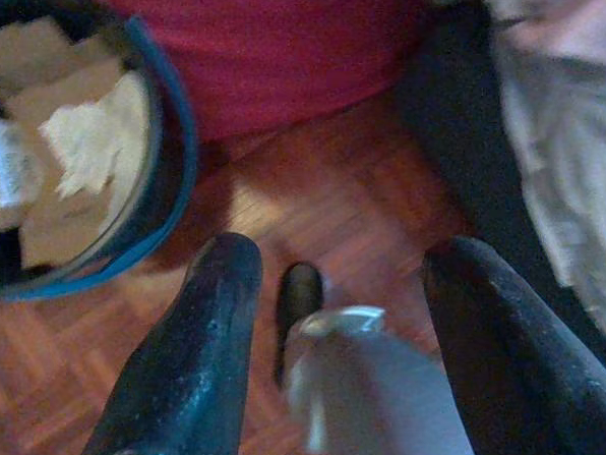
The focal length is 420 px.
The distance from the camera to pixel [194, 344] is 6.1cm.
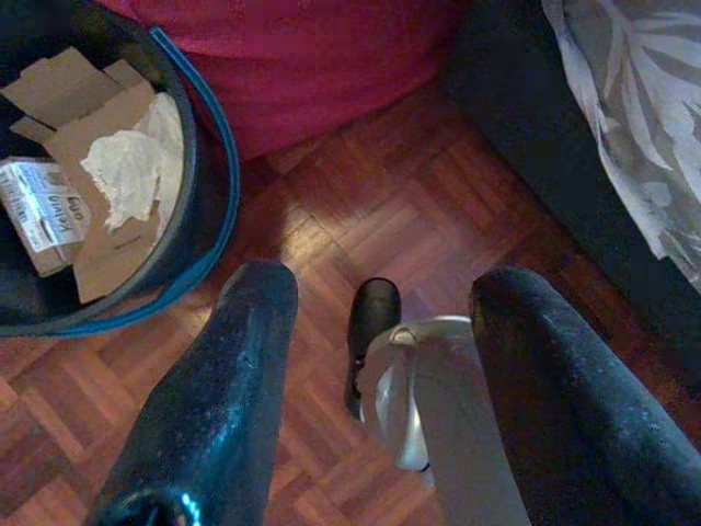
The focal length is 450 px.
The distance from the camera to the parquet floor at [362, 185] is 63.0cm.
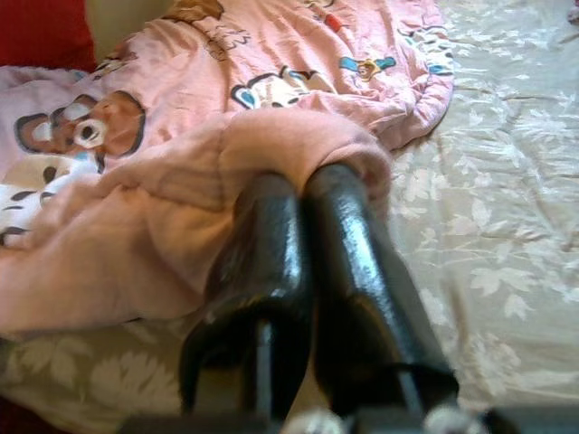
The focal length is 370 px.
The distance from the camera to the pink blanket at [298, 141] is 8.8cm.
